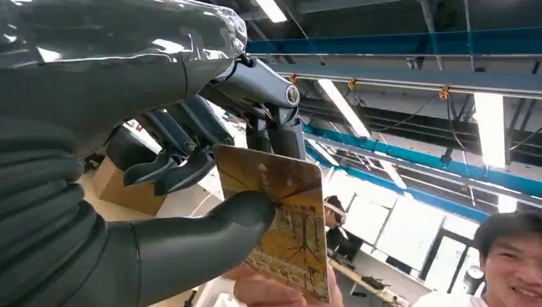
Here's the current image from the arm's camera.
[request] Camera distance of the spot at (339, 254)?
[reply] That's 2.63 m.
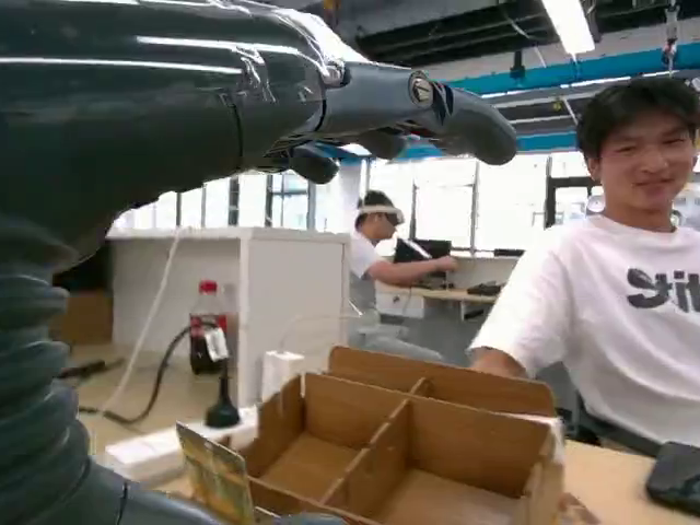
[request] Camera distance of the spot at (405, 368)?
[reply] That's 0.36 m.
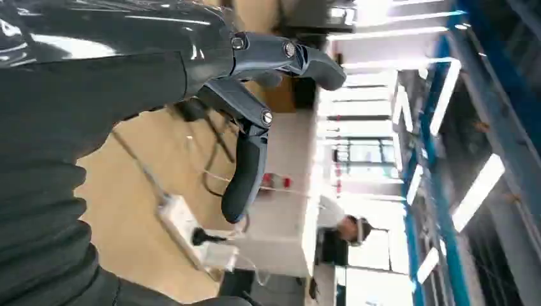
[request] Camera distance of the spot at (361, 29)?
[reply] That's 3.91 m.
